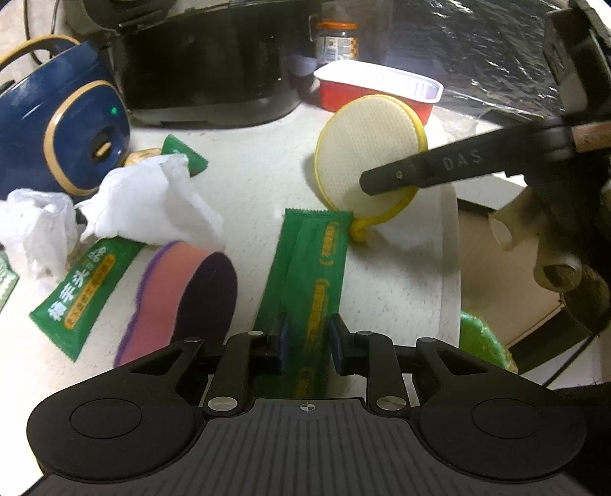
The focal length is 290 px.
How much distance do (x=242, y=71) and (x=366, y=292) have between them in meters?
0.263

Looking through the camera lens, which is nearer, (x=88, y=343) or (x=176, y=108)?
(x=88, y=343)

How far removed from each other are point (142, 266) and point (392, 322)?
194mm

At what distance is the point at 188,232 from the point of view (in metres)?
0.172

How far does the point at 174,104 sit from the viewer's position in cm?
29.6

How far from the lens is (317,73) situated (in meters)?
0.313

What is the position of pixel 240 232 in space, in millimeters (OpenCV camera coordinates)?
(-51, -14, 220)

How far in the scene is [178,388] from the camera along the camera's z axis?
0.212 ft

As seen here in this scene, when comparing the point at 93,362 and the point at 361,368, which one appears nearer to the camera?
the point at 361,368

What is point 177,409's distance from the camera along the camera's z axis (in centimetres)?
5.5

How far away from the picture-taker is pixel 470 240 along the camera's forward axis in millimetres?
350

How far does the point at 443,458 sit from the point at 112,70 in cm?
50.8

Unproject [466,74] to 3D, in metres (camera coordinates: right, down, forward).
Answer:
(0.230, -0.250, 0.293)

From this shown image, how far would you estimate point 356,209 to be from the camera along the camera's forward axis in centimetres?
19.5

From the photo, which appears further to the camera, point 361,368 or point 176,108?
point 176,108

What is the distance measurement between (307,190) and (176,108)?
8.46 inches

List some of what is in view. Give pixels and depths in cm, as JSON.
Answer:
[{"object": "long green wrapper", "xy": [309, 274], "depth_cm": 18.1}, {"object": "speckled counter", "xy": [252, 168], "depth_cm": 27.3}]

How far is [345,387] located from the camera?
13.8cm
